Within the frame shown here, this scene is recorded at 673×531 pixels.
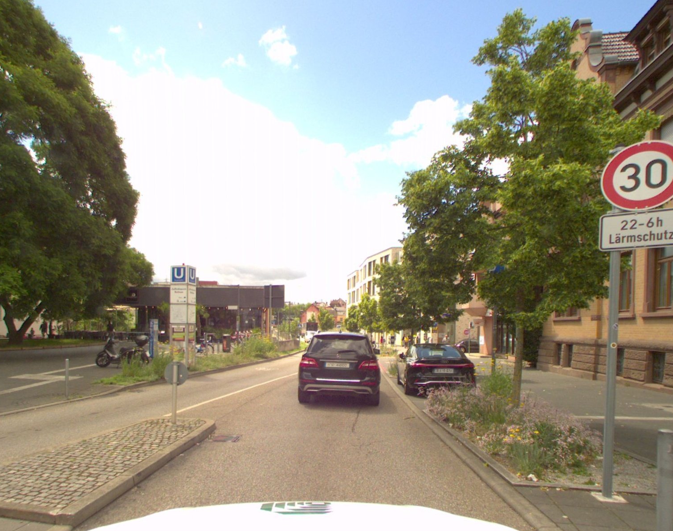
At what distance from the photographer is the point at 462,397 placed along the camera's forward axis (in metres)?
7.92

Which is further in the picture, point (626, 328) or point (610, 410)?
point (626, 328)

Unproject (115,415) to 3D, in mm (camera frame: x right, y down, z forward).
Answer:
(-4323, 2850, 7644)

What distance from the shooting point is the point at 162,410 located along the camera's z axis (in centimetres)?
835

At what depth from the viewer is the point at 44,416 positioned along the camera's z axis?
754cm

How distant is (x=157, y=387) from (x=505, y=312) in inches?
399

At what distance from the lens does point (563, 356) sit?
18.8 m

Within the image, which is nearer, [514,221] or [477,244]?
[514,221]

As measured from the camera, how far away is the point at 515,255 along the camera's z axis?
18.7 feet

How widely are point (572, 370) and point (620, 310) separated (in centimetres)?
329

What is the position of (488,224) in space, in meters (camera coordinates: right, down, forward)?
(2.57, -0.64, 8.06)

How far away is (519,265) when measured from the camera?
6.42 metres

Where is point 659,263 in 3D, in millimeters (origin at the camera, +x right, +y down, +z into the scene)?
(9352, 92, 13985)

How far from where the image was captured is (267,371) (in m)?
17.8

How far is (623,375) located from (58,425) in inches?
649

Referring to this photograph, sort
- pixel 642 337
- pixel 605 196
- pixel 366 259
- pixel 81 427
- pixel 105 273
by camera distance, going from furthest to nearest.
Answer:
1. pixel 366 259
2. pixel 105 273
3. pixel 642 337
4. pixel 81 427
5. pixel 605 196

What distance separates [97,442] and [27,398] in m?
5.75

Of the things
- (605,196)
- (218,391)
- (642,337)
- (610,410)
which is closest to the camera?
(605,196)

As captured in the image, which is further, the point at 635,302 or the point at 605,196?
the point at 635,302

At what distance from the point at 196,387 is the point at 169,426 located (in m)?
6.17

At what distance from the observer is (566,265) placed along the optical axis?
6234mm

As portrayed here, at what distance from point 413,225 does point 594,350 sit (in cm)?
1254

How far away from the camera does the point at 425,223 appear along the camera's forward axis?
715 cm
